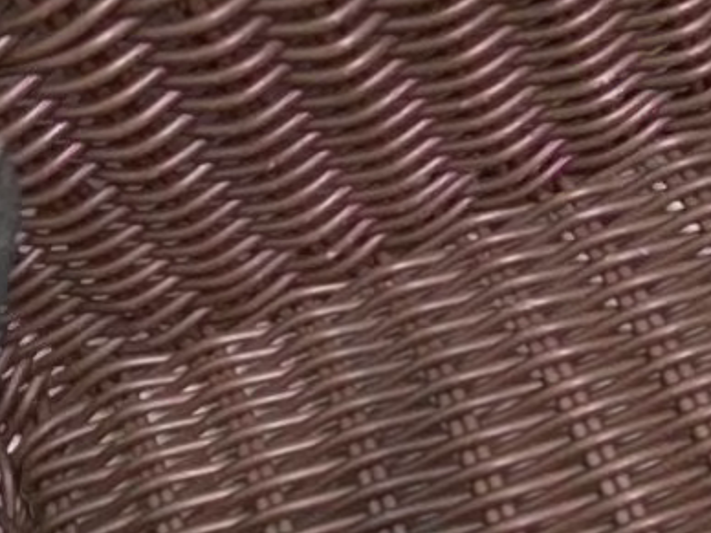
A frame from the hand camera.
The basket floor located at x=585, y=325 and the spot at pixel x=455, y=119 sit about 5 cm from each other.
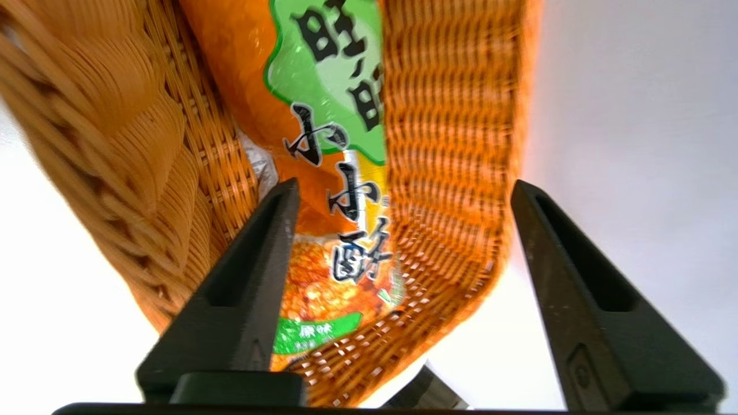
The spot at pixel x=661, y=344 and the orange wicker basket located at x=455, y=144 sit about 17 cm from each other.
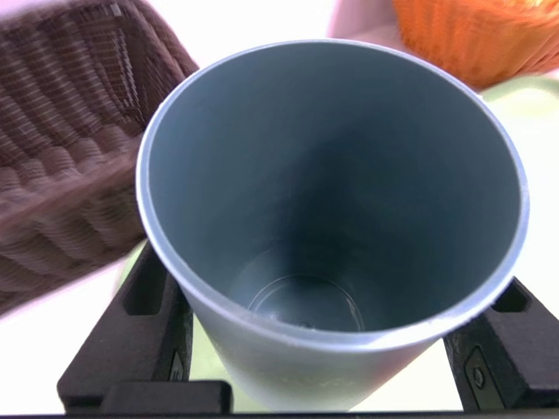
The blue-grey cup located at x=332, y=192 and the spot at pixel x=464, y=133 sit about 5 cm from each other.
